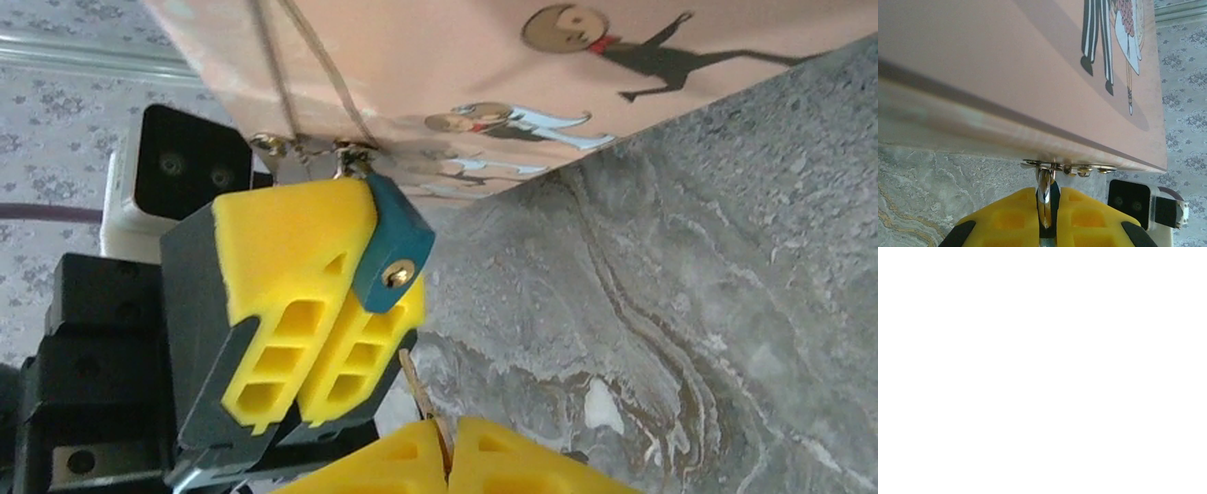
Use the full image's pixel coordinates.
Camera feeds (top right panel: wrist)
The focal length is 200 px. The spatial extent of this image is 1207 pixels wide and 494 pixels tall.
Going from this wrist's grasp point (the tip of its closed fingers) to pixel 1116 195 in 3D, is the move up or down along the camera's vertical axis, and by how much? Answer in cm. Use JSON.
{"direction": "down", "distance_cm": 3.6}

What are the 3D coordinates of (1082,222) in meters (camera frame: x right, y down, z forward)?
(0.013, 0.034, 0.070)

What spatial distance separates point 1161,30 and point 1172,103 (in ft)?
0.734

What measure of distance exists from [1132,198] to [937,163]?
17.0 cm

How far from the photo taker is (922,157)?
0.409 feet

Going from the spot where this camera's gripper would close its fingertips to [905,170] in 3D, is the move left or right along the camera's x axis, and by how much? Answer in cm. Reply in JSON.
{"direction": "left", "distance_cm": 8.3}

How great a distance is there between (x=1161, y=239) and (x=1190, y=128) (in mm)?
500

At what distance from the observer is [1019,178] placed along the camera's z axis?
0.710 ft

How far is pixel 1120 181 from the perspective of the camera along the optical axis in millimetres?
200

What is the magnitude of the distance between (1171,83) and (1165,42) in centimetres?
12.6

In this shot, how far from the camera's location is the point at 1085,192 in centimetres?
42.6

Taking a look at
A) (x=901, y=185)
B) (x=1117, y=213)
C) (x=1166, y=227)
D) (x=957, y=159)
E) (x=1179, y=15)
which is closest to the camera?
(x=1117, y=213)

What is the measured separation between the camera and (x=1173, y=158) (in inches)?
22.59

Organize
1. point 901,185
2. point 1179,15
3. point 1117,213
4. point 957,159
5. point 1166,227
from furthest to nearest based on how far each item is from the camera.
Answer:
point 1179,15, point 1166,227, point 957,159, point 901,185, point 1117,213

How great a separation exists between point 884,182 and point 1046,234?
95mm

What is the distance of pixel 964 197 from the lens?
15.5cm

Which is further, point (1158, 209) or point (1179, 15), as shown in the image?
point (1179, 15)

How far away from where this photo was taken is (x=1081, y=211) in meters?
0.070

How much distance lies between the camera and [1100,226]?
0.067m

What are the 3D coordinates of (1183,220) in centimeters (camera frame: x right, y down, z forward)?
(12.5, 8.7, 18.0)

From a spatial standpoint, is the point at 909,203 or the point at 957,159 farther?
the point at 957,159

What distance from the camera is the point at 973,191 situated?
16.2cm

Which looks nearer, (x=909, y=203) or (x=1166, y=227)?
(x=909, y=203)

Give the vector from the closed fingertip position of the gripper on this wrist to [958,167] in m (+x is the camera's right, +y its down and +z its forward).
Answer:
(-0.065, -0.003, 0.056)

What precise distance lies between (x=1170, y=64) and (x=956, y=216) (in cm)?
66.4

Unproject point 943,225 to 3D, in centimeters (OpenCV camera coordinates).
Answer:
(-7.1, 7.1, 13.9)

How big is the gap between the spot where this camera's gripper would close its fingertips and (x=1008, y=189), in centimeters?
11.8
